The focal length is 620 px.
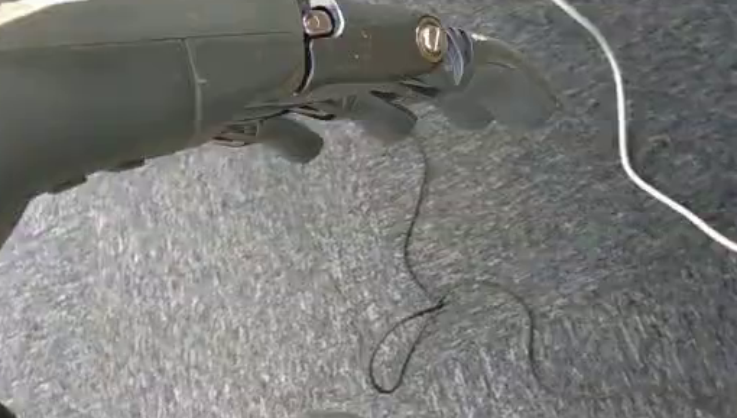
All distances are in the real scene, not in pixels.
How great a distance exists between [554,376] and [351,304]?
0.29 metres

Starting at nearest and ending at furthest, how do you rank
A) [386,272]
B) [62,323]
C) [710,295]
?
1. [710,295]
2. [386,272]
3. [62,323]

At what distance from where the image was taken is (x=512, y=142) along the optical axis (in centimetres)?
85.6

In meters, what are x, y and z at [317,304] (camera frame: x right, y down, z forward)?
(-0.072, 0.136, 0.876)

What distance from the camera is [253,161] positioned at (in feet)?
3.42

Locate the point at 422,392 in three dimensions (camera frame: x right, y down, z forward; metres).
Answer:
(0.068, 0.230, 0.758)

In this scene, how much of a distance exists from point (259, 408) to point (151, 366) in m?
0.21

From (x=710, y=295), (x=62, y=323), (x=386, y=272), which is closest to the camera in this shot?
(x=710, y=295)

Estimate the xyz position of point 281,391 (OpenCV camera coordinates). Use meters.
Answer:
(-0.120, 0.252, 0.842)

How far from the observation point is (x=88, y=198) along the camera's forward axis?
1.16m

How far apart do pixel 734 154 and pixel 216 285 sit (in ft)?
2.42

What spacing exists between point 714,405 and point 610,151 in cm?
33.4

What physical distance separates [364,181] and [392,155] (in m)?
0.06

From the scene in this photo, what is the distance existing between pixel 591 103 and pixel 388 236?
0.33 metres

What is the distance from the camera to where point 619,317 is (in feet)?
2.29

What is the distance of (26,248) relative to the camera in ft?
3.85

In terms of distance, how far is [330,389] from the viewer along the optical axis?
2.665ft

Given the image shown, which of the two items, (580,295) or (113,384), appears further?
(113,384)

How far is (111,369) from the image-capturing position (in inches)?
38.53

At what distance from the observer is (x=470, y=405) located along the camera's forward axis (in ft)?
2.38

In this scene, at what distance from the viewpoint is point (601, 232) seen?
750 millimetres

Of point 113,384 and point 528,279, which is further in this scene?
point 113,384

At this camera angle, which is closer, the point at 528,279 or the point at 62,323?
the point at 528,279
